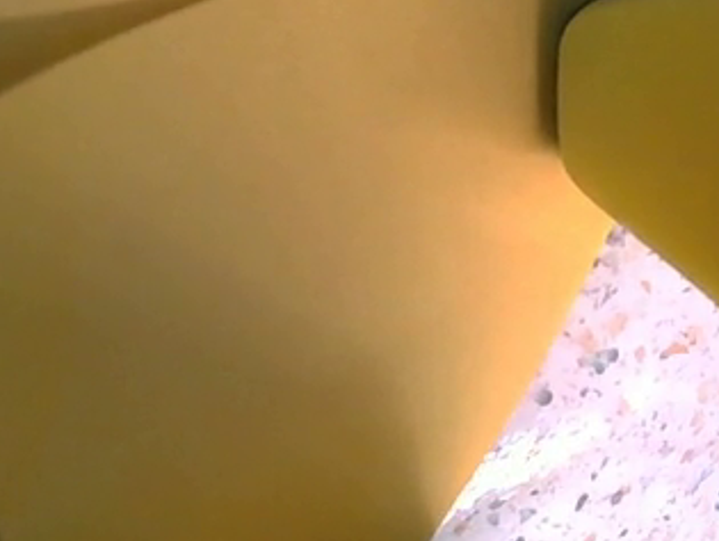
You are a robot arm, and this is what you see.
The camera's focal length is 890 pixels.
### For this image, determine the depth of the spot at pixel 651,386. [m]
Around 0.103 metres.

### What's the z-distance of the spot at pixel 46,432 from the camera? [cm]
About 6.5 centimetres from the camera.

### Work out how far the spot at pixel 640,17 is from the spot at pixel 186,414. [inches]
About 1.8 inches apart.

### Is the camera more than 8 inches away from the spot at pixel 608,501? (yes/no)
No

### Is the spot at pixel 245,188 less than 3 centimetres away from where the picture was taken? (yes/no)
No

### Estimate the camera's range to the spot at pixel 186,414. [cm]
The camera is 7.0 centimetres from the spot at pixel 186,414.

